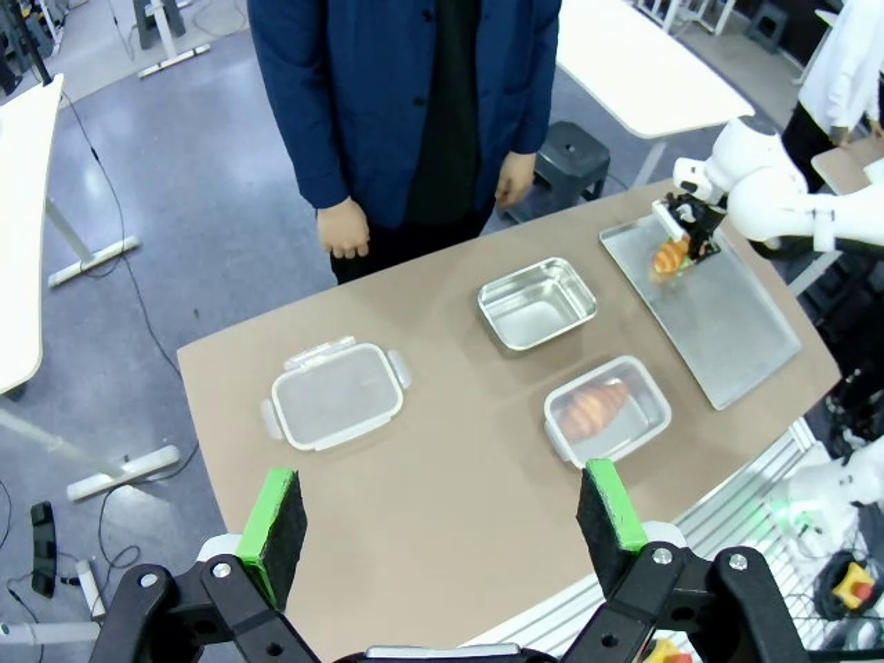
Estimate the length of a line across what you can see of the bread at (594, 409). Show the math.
Real span ≈ 7.4 cm
Opposite edges: (587, 386), (602, 430)
Apparent span = √((602 − 587)² + (430 − 386)²) = 46 px
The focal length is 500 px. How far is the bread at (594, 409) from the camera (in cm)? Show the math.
Distance from the camera = focal length × real span / apparent span = 500 × 7.4 / 46 = 80.4 cm
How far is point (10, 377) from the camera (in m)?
0.71
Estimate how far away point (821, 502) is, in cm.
76.3
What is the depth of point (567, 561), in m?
0.67
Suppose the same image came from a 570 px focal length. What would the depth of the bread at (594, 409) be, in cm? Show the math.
Distance from the camera = focal length × real span / apparent span = 570 × 7.4 / 46 = 91.7 cm
